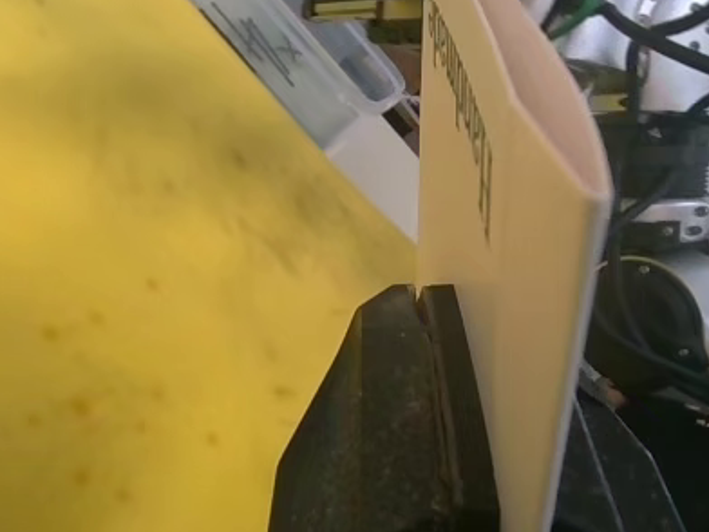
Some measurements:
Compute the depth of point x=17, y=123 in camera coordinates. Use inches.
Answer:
9.7
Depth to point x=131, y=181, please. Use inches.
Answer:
10.8
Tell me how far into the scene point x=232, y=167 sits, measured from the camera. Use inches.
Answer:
13.4
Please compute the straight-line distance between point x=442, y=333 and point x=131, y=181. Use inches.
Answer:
9.0
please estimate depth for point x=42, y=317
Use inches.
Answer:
8.1
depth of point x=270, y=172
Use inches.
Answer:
14.5
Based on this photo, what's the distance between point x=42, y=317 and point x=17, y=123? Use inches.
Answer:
3.1
